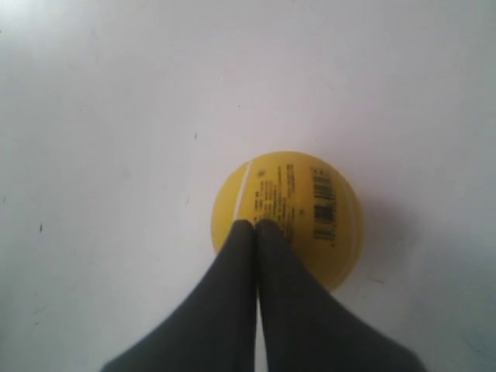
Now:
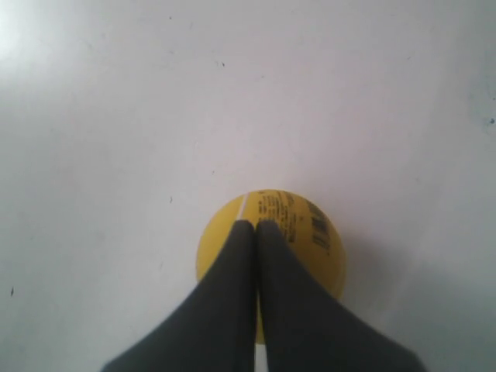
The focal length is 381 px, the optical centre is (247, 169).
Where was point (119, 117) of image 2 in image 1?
[134, 46]
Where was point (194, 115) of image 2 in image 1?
[213, 42]
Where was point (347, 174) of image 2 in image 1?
[379, 102]
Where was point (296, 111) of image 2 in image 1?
[325, 34]
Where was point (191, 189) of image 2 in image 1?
[211, 120]
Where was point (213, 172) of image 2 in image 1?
[234, 102]
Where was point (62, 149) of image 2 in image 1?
[76, 81]
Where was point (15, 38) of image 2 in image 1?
out of view
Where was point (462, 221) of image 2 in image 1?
out of view
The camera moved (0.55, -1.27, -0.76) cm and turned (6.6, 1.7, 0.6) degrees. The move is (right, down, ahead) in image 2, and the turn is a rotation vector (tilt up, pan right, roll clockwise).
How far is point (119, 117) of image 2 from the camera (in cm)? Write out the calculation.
Same point in image 1: (134, 46)
Lens distortion: small
With the camera's turn undone = (134, 46) rotated by (-6.6, -1.7, -0.6) degrees = (124, 93)
Parallax in y = 93 − 117 = -24 px
Pixels from centre = 93 − 169 = -76 px
Depth = (focal length × move down − pixels from centre × move ahead) / parallax = (381 × (-1.27) − (-76) × (-0.76)) / (-24) = (-483.87 − 57.76) / (-24) = -541.63 / (-24) = 22.6 cm
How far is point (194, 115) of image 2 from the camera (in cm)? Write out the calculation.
Same point in image 1: (213, 42)
Lens distortion: small
With the camera's turn undone = (213, 42) rotated by (-6.6, -1.7, -0.6) degrees = (202, 89)
Parallax in y = 89 − 115 = -26 px
Pixels from centre = 89 − 169 = -80 px
Depth = (focal length × move down − pixels from centre × move ahead) / parallax = (381 × (-1.27) − (-80) × (-0.76)) / (-26) = (-483.87 − 60.8) / (-26) = -544.67 / (-26) = 20.9 cm
